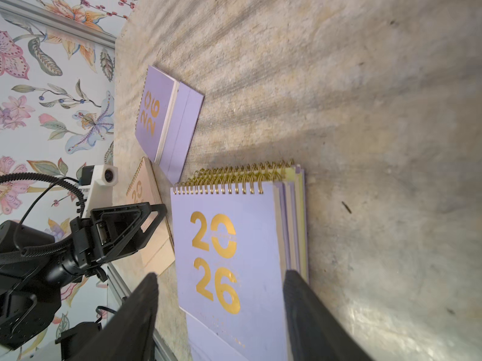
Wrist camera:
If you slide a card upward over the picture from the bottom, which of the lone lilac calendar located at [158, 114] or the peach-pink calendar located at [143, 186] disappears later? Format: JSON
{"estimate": "the lone lilac calendar"}
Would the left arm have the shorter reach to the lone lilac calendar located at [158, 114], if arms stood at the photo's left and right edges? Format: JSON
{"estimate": "yes"}
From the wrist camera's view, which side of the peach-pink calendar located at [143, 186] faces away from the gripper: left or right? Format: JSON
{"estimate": "left"}
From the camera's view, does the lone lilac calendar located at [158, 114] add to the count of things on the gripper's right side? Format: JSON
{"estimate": "no"}
